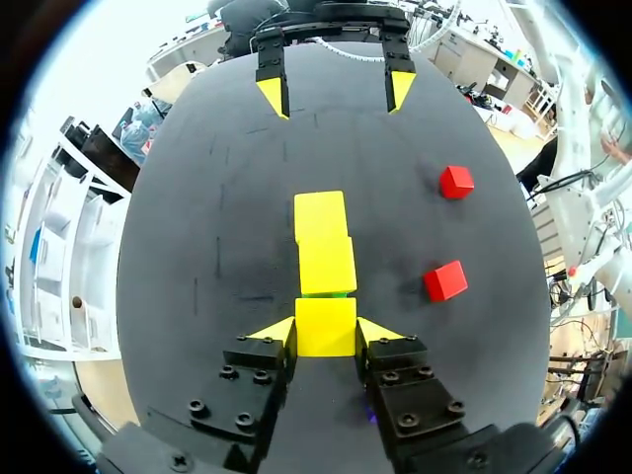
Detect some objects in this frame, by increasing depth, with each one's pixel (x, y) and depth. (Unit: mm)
1. red cube: [442, 283]; 165 mm
2. red cube: [456, 182]; 196 mm

